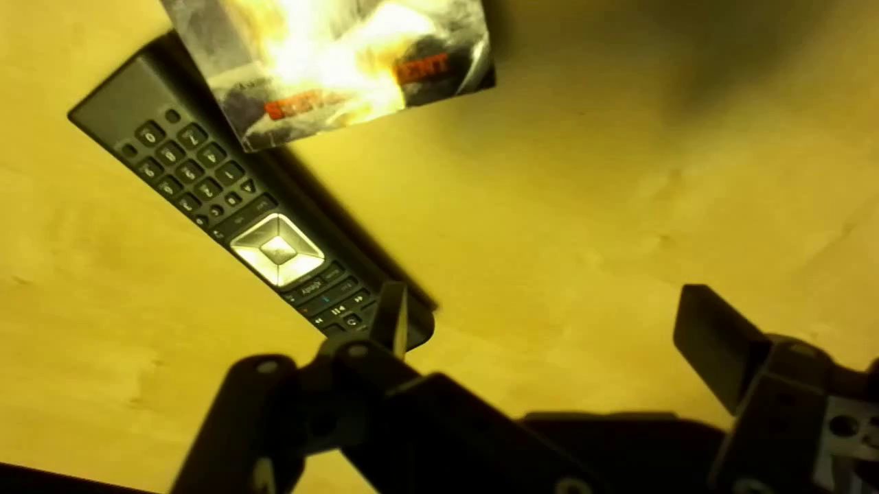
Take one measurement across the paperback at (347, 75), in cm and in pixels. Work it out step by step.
Physical size ≈ 10.2 cm
Endpoints: (202, 75), (485, 75)
Size in the image = 485 - 202 = 283 px
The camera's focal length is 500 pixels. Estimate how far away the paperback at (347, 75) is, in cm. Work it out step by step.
Depth = focal length × physical size / size in the image = 500 × 10.2 / 283 = 18.0 cm
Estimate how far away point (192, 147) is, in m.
0.200
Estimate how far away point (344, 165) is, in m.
0.237
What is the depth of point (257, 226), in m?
0.223
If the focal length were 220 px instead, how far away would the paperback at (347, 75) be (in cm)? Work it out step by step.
Depth = focal length × physical size / size in the image = 220 × 10.2 / 283 = 7.9 cm
